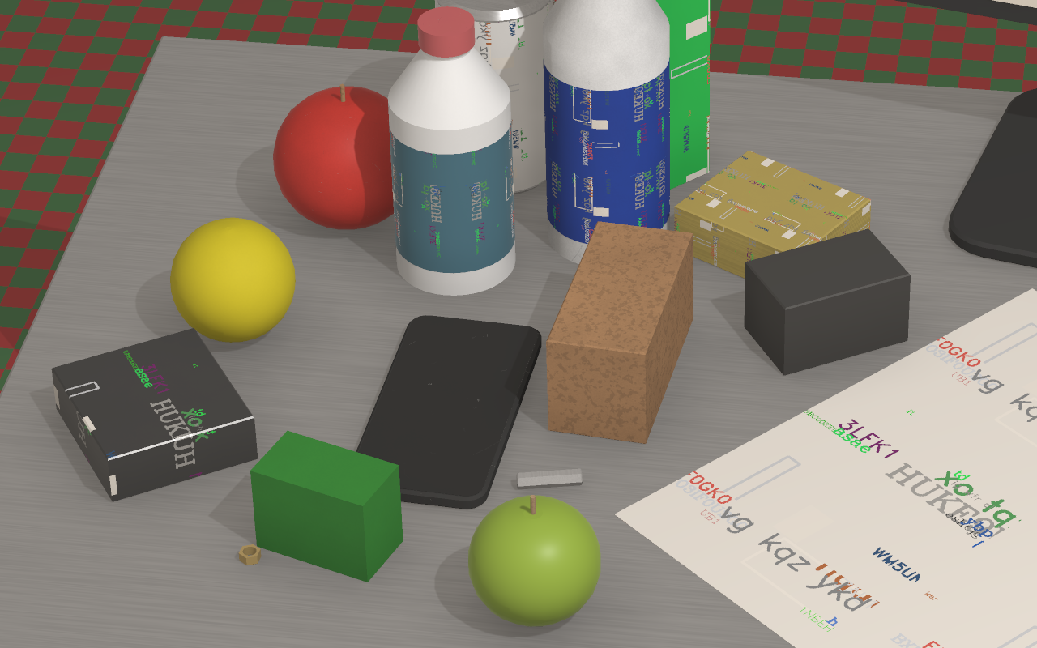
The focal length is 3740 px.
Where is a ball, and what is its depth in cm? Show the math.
Pixel: (232, 279)
Edges: (170, 280), (295, 280)
Size in the image = 295 - 170 = 125 px
True size: about 6.6 cm
Depth = focal length * true size / size in the image = 3740 * 6.6 / 125 = 197.5 cm
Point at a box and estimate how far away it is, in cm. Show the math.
Pixel: (826, 301)
Edges: (744, 324), (910, 279)
Size in the image = sqrt((910 - 744)^2 + (324 - 279)^2) = 172 px
True size: about 9.3 cm
Depth = focal length * true size / size in the image = 3740 * 9.3 / 172 = 202.2 cm
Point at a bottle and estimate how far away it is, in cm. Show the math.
Pixel: (451, 162)
Edges: (391, 153), (511, 148)
Size in the image = sqrt((511 - 391)^2 + (153 - 148)^2) = 120 px
True size: about 6.5 cm
Depth = focal length * true size / size in the image = 3740 * 6.5 / 120 = 202.6 cm
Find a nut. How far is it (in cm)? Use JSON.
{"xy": [251, 552], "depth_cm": 186.2}
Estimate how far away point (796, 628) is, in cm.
180.7
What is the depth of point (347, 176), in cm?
204.3
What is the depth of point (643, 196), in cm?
203.4
